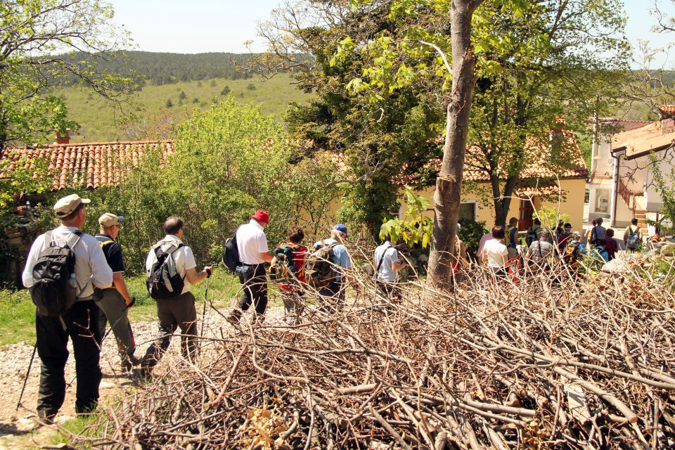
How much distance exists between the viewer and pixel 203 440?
8.53 feet

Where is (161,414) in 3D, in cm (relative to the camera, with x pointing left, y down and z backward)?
(97, 105, -292)

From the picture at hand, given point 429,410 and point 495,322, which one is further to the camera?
point 495,322

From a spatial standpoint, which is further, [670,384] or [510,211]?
[510,211]

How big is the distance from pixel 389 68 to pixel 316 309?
2.98m

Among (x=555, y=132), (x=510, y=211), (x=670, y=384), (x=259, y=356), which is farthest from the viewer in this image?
(x=510, y=211)

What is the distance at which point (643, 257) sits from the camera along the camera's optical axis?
5.63 meters

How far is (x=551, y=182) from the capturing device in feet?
61.0

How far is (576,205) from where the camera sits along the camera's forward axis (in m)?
26.6

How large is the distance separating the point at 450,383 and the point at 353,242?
2534 mm

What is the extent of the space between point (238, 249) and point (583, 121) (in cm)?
1484

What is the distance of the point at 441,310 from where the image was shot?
3539 millimetres

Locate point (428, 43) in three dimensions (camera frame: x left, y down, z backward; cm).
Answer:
(-86, -171, -496)

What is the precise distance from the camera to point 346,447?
2541mm

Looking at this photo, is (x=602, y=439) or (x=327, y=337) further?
(x=327, y=337)

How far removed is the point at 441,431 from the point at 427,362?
0.47 metres

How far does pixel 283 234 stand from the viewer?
43.8 ft

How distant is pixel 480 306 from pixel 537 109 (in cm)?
1512

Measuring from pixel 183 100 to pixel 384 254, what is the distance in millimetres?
63415

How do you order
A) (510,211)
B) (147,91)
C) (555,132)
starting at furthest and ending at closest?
(147,91), (510,211), (555,132)

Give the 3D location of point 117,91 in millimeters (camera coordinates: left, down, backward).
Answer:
(6347, -3849, -15258)

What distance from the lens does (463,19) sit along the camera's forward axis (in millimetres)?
4539

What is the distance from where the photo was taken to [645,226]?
28375mm
